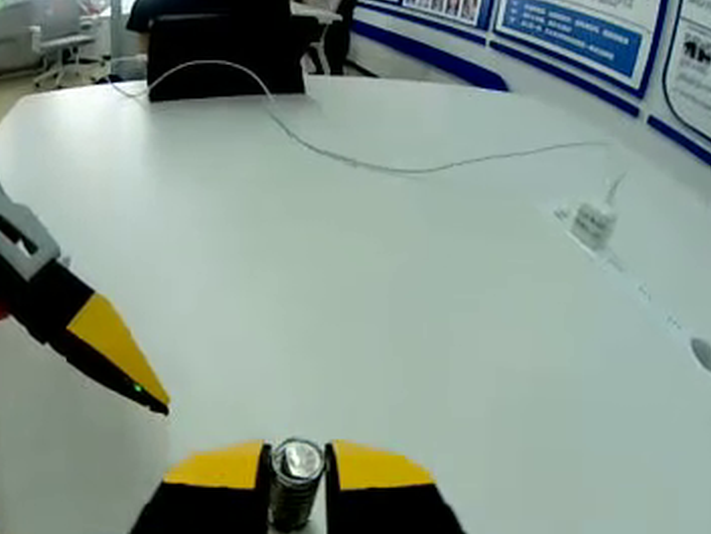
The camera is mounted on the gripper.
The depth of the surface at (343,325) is 0.241 m.
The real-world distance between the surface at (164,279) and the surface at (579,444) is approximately 0.262 m.
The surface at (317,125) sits 0.489 m from the camera.
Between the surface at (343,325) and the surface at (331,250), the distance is 0.071 m.
